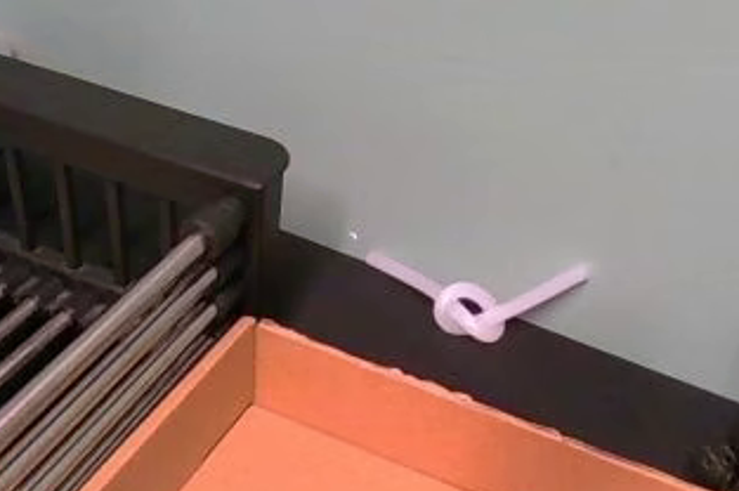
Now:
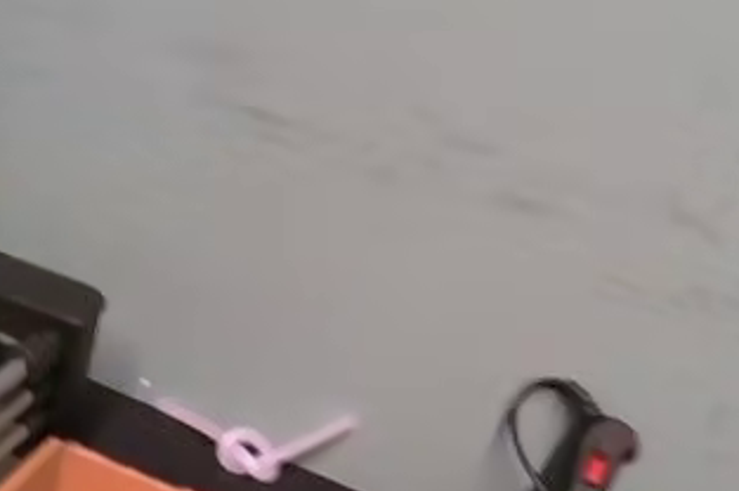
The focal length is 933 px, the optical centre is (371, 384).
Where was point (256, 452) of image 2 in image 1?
[476, 309]
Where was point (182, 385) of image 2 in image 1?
[393, 239]
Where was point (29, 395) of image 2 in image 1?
[213, 271]
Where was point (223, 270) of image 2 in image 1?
[426, 102]
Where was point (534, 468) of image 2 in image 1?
out of view
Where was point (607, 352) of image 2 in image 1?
out of view
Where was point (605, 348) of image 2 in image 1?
out of view
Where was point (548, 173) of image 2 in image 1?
out of view
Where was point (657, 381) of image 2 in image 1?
out of view
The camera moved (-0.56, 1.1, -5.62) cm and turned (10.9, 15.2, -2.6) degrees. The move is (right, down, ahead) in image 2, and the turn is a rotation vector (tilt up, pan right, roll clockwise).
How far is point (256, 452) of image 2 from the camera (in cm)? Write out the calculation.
Same point in image 1: (476, 309)
Lens distortion: small
Without the rotation = (476, 309) rotated by (-10.9, -15.2, 2.6) degrees = (225, 487)
Parallax in y = 487 − 452 = 35 px
Pixels from centre = 487 − 384 = 103 px
Depth = (focal length × move down − pixels from centre × move ahead) ÷ parallax = (933 × 1.1 − 103 × (-5.62)) ÷ 35 = (1026.3 − (-578.86)) ÷ 35 = 1605.16 ÷ 35 = 45.9 cm
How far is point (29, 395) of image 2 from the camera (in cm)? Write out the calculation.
Same point in image 1: (213, 271)
Lens distortion: small
Without the rotation = (213, 271) rotated by (-10.9, -15.2, 2.6) degrees = (-57, 435)
Parallax in x = -57 − 29 = -86 px
Pixels from centre = -57 − 371 = -428 px
Depth = (focal length × move right − pixels from centre × move ahead) ÷ parallax = (933 × (-0.56) − (-428) × (-5.62)) ÷ (-86) = (-522.48 − 2405.36) ÷ (-86) = -2927.84 ÷ (-86) = 34.0 cm
